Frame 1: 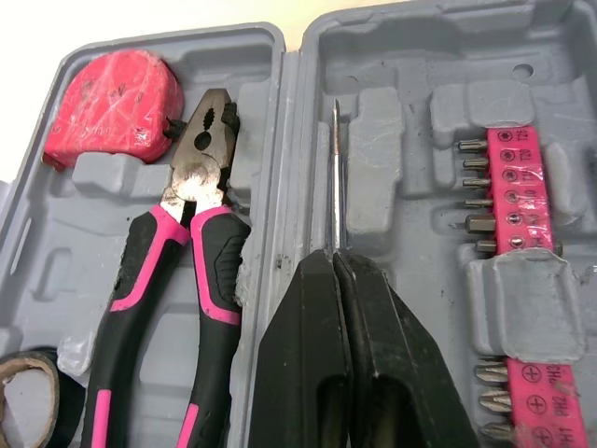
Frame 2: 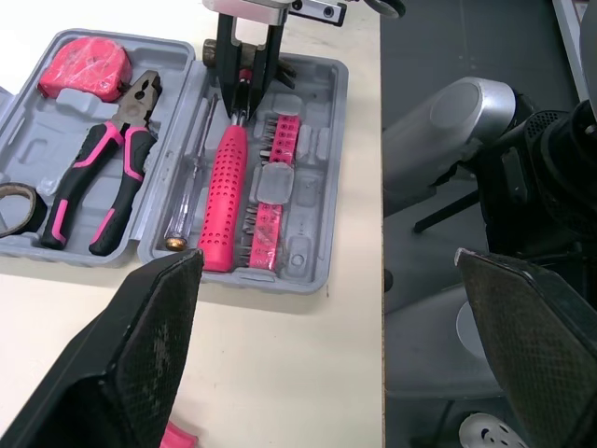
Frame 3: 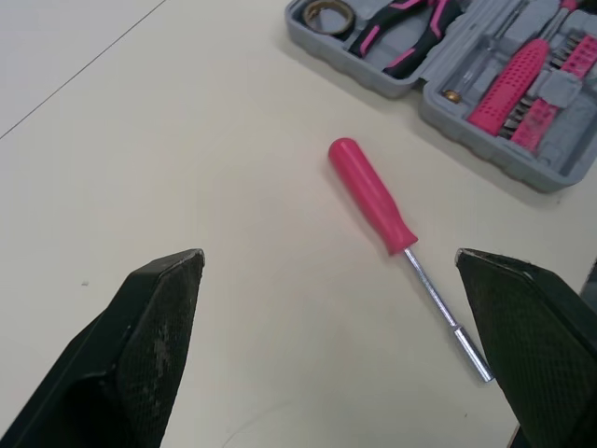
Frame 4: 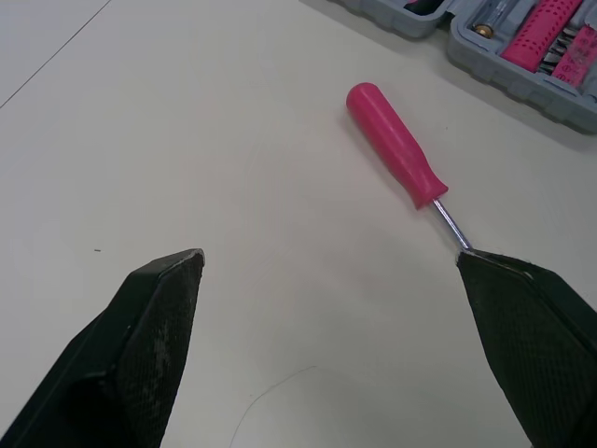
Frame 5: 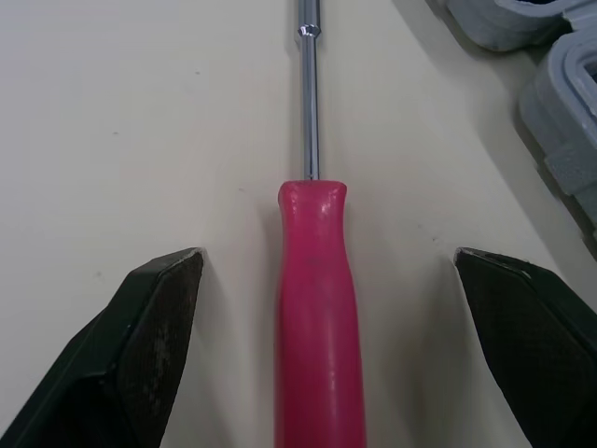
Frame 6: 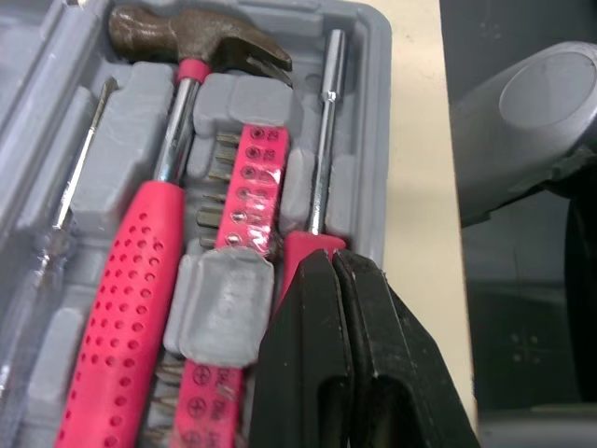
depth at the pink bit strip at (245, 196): 4.5 inches.
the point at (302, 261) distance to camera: 3.5 inches.
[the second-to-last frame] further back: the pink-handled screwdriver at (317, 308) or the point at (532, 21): The point at (532, 21).
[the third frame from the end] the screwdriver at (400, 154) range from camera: 8.4 inches.
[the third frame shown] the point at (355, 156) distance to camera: 9.4 inches.
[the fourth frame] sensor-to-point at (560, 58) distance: 8.9 inches.
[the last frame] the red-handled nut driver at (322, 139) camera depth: 5.1 inches.
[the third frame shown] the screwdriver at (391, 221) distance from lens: 9.0 inches.
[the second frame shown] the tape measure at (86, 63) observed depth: 11.3 inches.
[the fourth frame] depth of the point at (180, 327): 3.2 inches.
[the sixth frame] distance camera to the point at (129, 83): 5.1 inches.
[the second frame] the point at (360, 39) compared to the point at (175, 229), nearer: The point at (175, 229).
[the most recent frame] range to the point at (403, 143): 5.8 inches.
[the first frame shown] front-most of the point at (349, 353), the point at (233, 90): The point at (349, 353).
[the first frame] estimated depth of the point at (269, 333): 2.6 inches.
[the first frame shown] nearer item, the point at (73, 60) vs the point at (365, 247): The point at (365, 247).
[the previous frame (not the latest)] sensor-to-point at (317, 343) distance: 3.2 inches.
